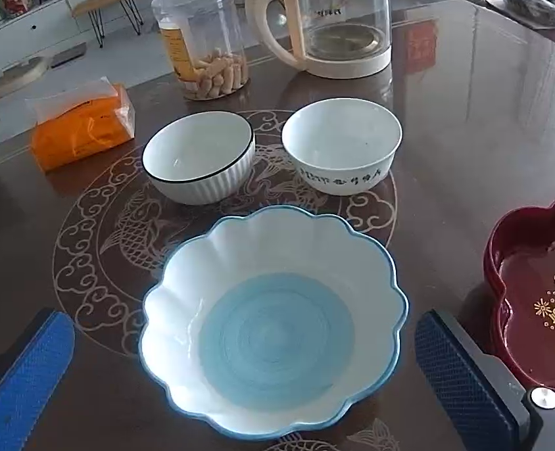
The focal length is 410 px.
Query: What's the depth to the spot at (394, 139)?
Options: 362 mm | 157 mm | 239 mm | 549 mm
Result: 362 mm
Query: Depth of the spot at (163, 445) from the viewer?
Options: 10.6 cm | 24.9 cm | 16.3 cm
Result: 24.9 cm
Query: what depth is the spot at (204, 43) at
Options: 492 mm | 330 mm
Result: 492 mm
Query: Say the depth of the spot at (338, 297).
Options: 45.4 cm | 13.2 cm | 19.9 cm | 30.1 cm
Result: 30.1 cm
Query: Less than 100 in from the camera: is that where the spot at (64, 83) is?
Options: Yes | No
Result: Yes
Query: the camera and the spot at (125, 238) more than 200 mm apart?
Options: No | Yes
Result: Yes
